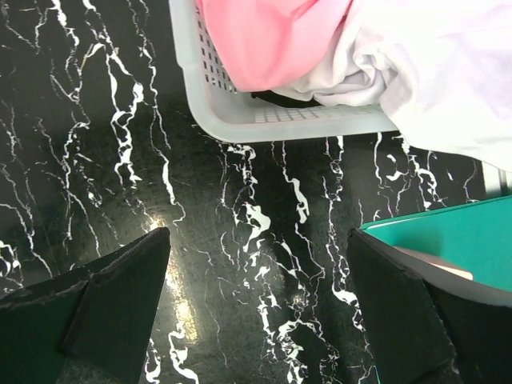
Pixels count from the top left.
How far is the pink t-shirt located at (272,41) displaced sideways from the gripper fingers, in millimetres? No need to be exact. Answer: 14 right
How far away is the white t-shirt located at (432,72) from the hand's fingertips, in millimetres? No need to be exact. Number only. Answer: 190
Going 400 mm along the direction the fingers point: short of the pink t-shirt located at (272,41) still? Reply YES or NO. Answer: NO
